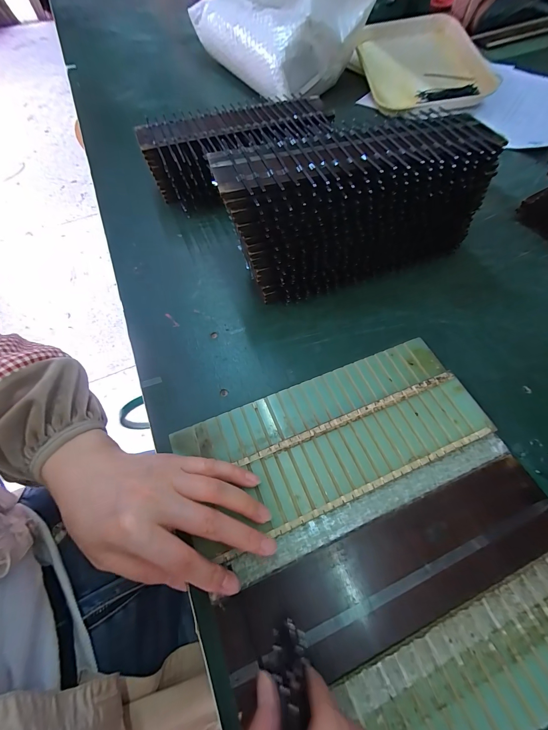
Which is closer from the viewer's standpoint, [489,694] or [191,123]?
[489,694]

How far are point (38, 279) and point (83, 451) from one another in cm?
155.4

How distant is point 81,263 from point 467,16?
157.3 cm

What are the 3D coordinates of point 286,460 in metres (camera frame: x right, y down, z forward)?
(0.010, 0.081, 0.240)

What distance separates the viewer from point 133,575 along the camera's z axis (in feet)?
0.626

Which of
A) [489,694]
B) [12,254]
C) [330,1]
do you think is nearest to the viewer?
[489,694]

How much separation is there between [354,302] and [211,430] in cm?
21.2

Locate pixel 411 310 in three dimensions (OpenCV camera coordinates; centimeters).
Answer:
(15.6, -6.3, 32.3)

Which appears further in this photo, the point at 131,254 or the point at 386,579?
the point at 131,254

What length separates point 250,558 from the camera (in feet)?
0.695

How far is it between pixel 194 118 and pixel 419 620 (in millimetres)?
600

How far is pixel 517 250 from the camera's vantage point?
368 mm

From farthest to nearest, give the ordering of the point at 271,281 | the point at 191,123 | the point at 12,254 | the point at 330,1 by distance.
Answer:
1. the point at 12,254
2. the point at 330,1
3. the point at 191,123
4. the point at 271,281

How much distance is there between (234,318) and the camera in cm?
32.1

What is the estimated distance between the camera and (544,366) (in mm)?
291

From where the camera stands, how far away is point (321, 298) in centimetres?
33.1

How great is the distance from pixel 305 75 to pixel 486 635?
31.12 inches

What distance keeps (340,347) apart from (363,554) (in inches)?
7.24

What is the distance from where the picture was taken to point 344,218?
260mm

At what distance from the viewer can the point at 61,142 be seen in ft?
5.977

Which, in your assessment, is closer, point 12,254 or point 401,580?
point 401,580

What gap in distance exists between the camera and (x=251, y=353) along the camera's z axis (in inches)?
11.85

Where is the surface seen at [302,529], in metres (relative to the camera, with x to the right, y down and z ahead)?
(0.022, 0.128, 0.220)
